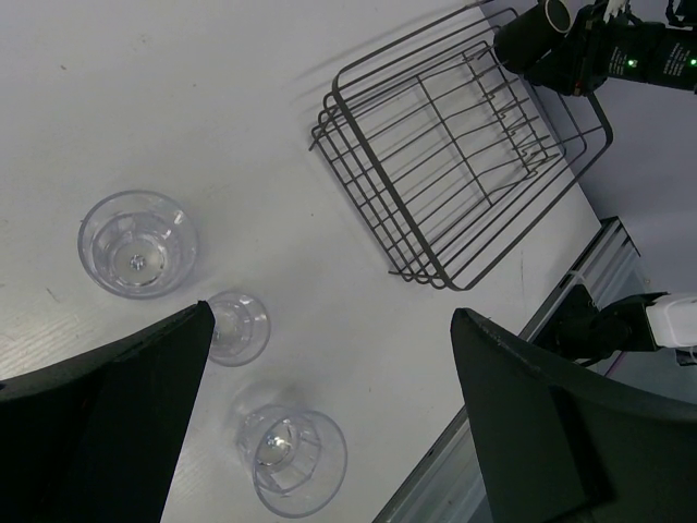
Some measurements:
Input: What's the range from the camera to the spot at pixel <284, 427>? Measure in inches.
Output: The depth is 17.1 in.
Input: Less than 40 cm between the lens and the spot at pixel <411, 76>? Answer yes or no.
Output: no
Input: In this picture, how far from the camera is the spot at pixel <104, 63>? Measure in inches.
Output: I'd estimate 15.9 in.
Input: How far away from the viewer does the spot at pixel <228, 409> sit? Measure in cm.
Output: That's 41.1 cm.
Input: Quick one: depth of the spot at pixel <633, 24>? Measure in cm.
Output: Roughly 47.5 cm.
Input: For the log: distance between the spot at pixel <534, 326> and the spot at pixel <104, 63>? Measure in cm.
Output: About 62.6 cm, straight-line.
